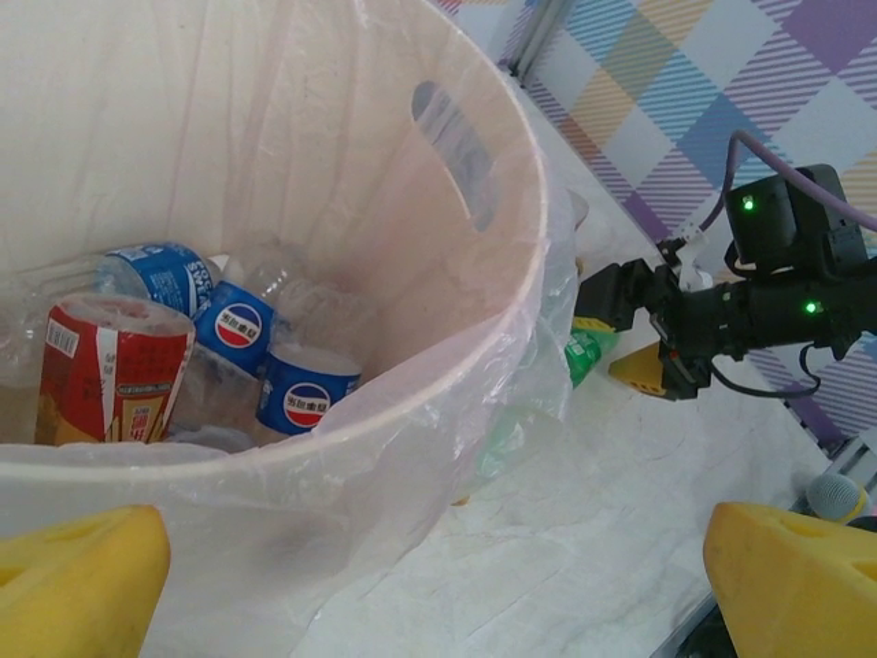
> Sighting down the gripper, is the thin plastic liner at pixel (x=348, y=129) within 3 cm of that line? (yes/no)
no
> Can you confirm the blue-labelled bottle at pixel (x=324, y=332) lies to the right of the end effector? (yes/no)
no
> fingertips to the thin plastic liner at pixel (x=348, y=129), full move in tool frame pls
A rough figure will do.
5 cm left / 4 cm up / 26 cm forward
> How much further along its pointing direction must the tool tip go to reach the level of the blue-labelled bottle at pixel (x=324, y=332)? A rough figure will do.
around 23 cm
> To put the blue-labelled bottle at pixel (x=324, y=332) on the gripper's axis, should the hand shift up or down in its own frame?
down
